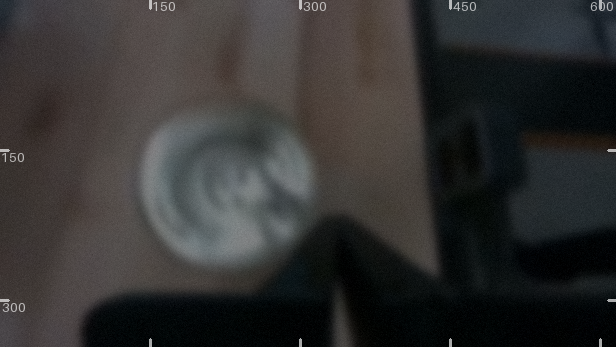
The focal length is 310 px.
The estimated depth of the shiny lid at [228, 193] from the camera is 0.167 metres.
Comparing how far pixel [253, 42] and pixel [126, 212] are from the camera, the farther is pixel [253, 42].
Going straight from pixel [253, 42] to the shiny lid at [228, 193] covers 0.124 metres.
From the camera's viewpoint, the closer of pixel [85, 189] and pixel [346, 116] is pixel [85, 189].
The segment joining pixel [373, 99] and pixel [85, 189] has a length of 0.194 metres.
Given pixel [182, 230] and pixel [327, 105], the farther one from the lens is pixel [327, 105].
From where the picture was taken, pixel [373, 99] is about 0.228 metres away.
